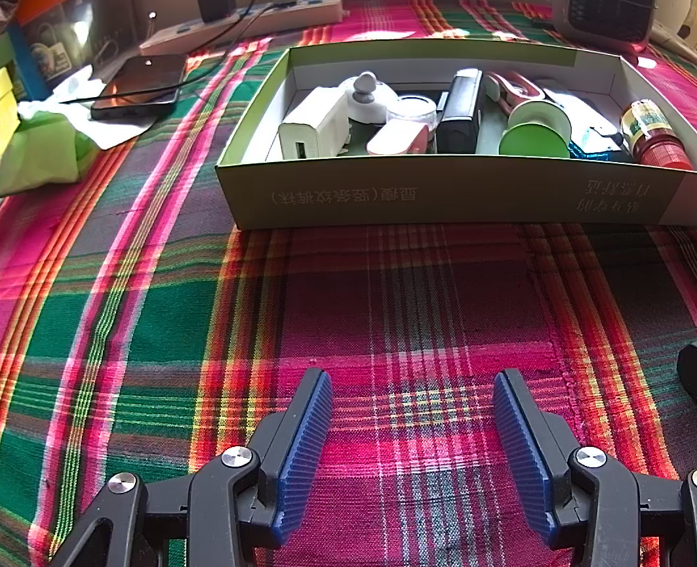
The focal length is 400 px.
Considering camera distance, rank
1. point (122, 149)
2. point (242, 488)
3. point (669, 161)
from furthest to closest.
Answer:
1. point (122, 149)
2. point (669, 161)
3. point (242, 488)

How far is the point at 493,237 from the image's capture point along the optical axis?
0.527 feet

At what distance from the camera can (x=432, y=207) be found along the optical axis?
0.527 feet

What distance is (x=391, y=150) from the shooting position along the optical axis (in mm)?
161

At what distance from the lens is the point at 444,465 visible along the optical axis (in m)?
0.109

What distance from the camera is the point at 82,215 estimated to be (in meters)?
0.216

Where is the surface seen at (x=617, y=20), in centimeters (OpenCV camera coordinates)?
(26.7, -27.8, 28.4)

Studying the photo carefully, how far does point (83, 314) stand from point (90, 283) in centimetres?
1.9

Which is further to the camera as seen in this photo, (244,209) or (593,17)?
(593,17)

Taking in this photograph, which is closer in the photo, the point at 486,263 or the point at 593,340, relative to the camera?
the point at 593,340

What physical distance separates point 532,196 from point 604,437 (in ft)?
0.322

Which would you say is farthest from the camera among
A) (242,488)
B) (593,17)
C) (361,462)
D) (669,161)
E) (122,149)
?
(593,17)

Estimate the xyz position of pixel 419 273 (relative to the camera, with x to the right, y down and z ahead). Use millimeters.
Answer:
(27, -4, 154)

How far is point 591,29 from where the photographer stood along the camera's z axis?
11.99 inches

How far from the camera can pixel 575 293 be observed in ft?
0.454

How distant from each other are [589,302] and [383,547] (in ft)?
0.376

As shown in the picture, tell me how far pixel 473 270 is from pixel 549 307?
1.31 inches

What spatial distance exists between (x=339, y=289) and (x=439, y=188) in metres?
0.055

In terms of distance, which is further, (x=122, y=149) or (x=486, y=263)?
(x=122, y=149)

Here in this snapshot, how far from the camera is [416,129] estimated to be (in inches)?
6.91

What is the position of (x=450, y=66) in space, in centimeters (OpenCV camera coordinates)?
(6.5, -14.7, 24.0)

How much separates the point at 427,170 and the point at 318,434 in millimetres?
100

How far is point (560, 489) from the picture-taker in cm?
6.3
